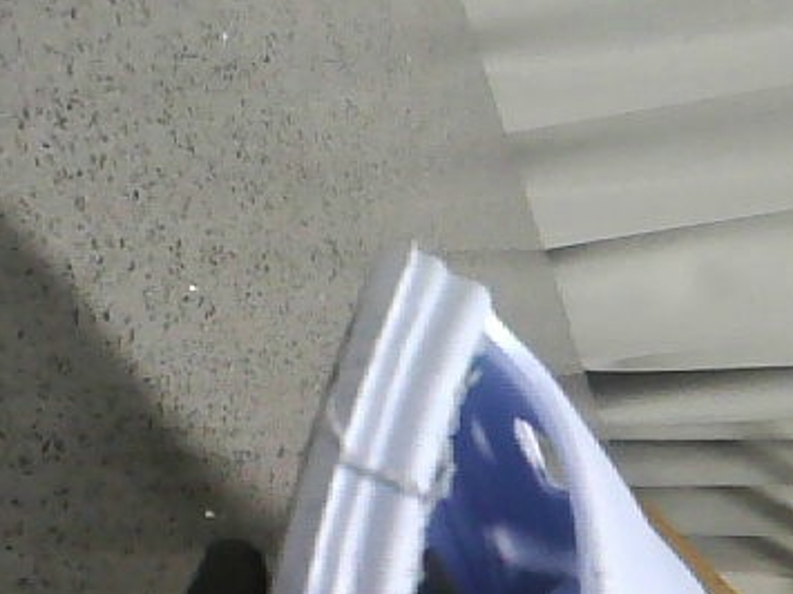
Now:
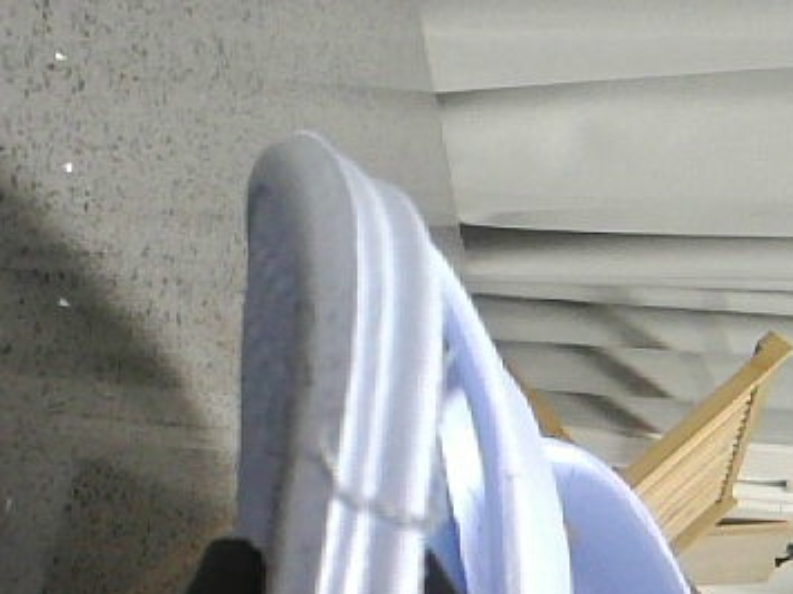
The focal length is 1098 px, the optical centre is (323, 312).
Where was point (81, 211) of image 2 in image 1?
[219, 424]
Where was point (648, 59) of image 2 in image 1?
[757, 198]
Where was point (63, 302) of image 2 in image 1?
[209, 513]
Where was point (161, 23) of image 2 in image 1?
[280, 239]
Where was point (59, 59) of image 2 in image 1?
[192, 290]
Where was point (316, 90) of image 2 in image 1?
hidden
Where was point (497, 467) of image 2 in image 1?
moved
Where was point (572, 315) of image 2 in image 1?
[716, 455]
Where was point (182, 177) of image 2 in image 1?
[309, 376]
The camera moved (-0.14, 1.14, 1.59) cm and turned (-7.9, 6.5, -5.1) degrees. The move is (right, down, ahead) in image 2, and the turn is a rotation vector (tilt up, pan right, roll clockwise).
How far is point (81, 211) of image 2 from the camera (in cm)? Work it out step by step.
Match in image 1: (219, 424)
Lens distortion: small
Without the rotation = (219, 424) rotated by (7.9, -6.5, 5.1) degrees = (89, 257)
Parallax in y = 257 − 211 = 46 px
Pixels from centre = 257 − 312 = -55 px
Depth = (focal length × move down − pixels from centre × move ahead) / parallax = (1098 × 1.14 − (-55) × 1.59) / 46 = (1251.72 − (-87.45)) / 46 = 1339.17 / 46 = 29.1 cm
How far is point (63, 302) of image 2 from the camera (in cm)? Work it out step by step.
Match in image 1: (209, 513)
Lens distortion: small
Without the rotation = (209, 513) rotated by (7.9, -6.5, 5.1) degrees = (73, 345)
Parallax in y = 345 − 302 = 43 px
Pixels from centre = 345 − 312 = 33 px
Depth = (focal length × move down − pixels from centre × move ahead) / parallax = (1098 × 1.14 − 33 × 1.59) / 43 = (1251.72 − 52.47) / 43 = 1199.25 / 43 = 27.9 cm
